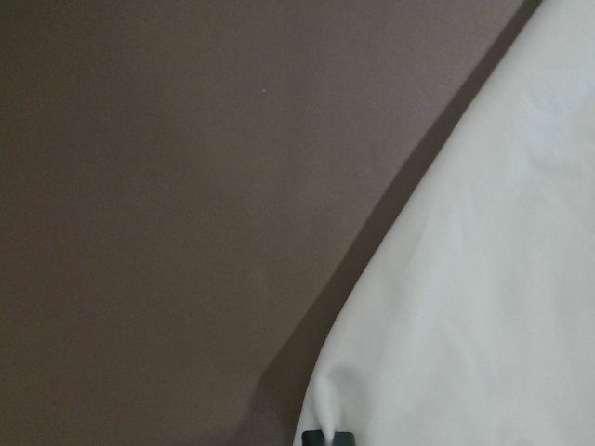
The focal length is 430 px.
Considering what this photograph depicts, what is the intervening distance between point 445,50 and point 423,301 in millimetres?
106

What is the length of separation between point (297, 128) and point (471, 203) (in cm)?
8.3

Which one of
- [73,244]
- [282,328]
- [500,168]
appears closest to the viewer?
[73,244]

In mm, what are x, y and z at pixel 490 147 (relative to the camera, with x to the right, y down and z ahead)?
(83, -34, 187)

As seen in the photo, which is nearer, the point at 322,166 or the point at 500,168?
the point at 322,166

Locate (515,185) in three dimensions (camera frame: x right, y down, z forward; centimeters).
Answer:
(9.6, -1.8, 19.1)

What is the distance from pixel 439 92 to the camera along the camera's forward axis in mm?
180

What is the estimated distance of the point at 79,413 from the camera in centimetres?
14.9

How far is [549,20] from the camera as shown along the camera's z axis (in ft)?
0.63

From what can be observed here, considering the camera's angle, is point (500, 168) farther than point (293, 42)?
Yes

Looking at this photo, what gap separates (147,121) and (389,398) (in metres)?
0.14

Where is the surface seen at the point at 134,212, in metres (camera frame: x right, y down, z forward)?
(-0.057, -0.005, 0.150)

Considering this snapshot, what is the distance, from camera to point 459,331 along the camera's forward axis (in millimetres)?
193

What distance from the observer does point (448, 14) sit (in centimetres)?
17.9

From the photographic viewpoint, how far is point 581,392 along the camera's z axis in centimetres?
20.4

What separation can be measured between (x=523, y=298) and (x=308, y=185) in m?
0.11

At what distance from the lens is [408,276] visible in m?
0.18

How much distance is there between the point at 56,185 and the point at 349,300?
111mm

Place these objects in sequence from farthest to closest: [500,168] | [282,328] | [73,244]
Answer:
[500,168] → [282,328] → [73,244]

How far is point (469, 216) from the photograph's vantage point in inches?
7.32

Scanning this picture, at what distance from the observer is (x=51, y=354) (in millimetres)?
145

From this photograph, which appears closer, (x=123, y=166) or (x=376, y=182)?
(x=123, y=166)

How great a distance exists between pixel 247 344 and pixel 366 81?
11.2 cm
